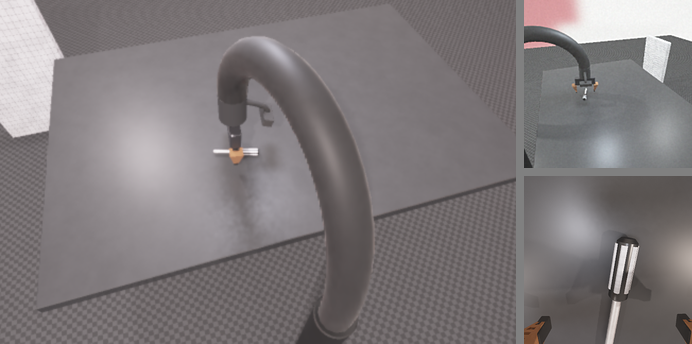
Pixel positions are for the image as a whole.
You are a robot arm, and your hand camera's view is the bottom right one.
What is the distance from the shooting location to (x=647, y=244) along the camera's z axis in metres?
0.121

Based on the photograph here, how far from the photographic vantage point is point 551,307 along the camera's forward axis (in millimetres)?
137

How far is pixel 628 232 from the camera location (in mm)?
117

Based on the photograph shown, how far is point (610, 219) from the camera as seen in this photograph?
0.113 m

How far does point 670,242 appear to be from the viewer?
0.120m

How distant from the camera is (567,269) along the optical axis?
126 mm

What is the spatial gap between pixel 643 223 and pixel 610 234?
0.029m

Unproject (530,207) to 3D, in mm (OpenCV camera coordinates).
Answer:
(-62, -42, 109)

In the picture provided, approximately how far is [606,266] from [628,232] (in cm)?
3.6

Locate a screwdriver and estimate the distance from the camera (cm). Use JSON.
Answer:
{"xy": [620, 279], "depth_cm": 10.9}

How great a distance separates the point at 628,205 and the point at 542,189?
6.8cm

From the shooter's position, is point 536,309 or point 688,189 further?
point 536,309

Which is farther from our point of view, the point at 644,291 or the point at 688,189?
the point at 644,291

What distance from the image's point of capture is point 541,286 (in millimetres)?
130

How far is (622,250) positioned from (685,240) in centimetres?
6.2

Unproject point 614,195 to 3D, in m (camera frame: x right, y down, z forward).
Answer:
(0.005, -0.051, 0.108)

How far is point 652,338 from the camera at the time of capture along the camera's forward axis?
153 mm
